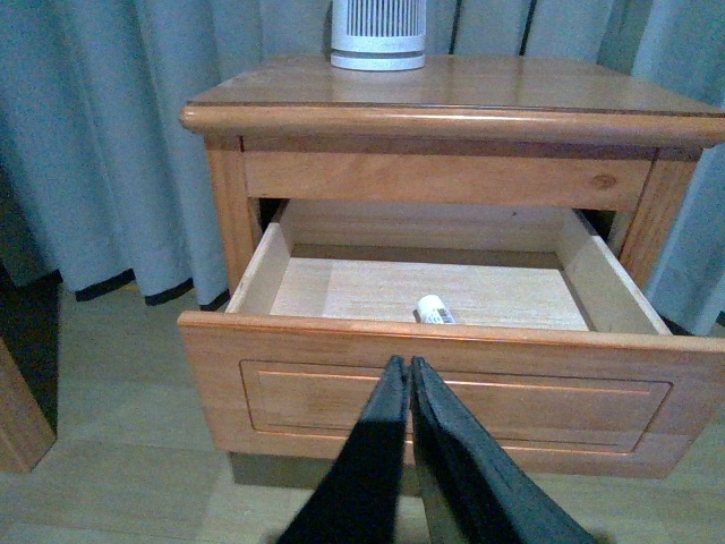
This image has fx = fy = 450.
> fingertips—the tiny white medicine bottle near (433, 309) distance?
The gap is 0.345 m.
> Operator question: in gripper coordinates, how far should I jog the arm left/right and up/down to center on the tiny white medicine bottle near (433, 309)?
It's 0.061 m right and 0.178 m down in the gripper's frame.
